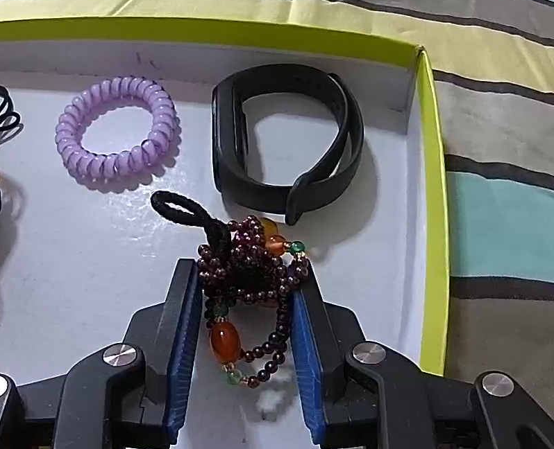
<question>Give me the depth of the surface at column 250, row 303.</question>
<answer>12.8 centimeters</answer>
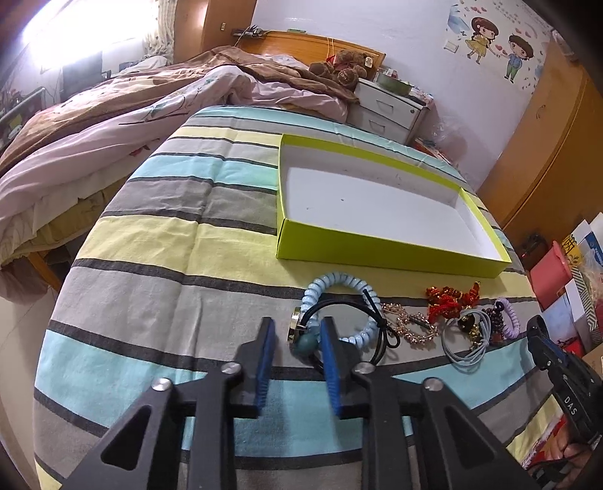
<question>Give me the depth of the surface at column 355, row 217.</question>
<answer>20.8 centimeters</answer>
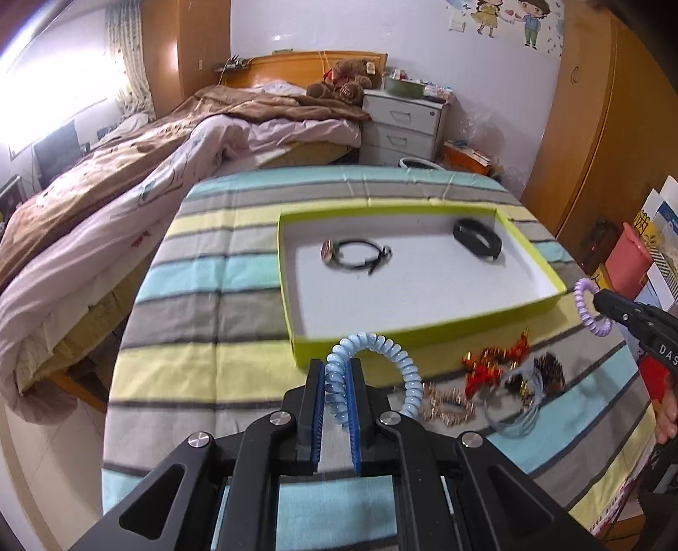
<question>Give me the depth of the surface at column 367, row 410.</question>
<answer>7.6 centimeters</answer>
